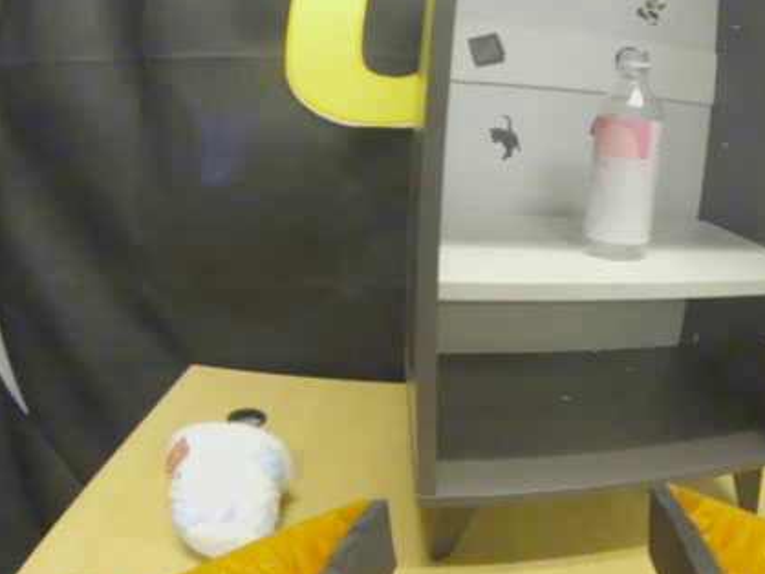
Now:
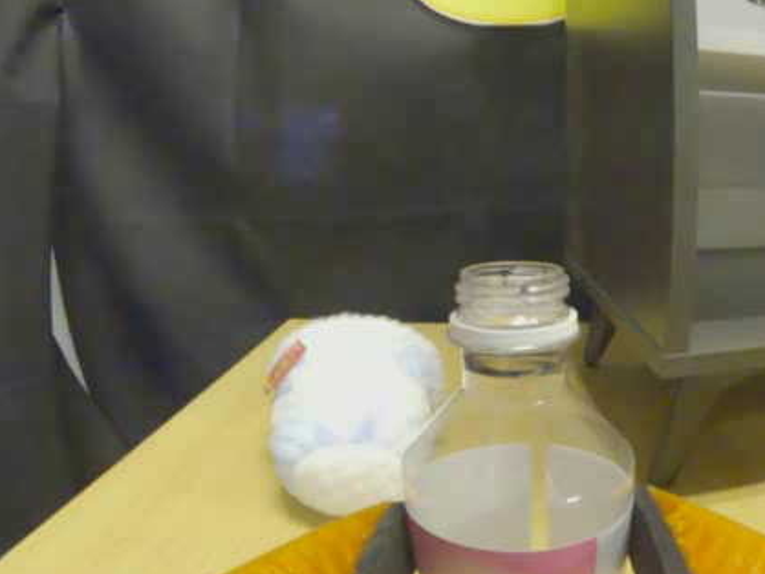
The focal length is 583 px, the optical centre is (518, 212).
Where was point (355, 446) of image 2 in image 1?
[224, 524]
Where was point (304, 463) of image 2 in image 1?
[192, 531]
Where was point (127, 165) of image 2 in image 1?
[49, 233]
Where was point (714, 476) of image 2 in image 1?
[486, 554]
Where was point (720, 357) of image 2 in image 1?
[466, 499]
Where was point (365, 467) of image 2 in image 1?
[231, 536]
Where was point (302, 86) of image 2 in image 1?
[194, 174]
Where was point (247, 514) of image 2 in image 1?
[161, 558]
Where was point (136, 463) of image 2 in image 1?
[82, 513]
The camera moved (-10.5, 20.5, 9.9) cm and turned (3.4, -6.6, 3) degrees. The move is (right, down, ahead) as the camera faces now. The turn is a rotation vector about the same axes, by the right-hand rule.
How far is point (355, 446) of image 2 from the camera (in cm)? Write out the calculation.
Match in image 1: (224, 524)
Lens distortion: too large to triangulate
Depth by eye ≈ 34.2 cm
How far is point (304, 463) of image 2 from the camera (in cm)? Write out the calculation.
Match in image 1: (192, 531)
Lens distortion: too large to triangulate
Depth by eye ≈ 33.6 cm
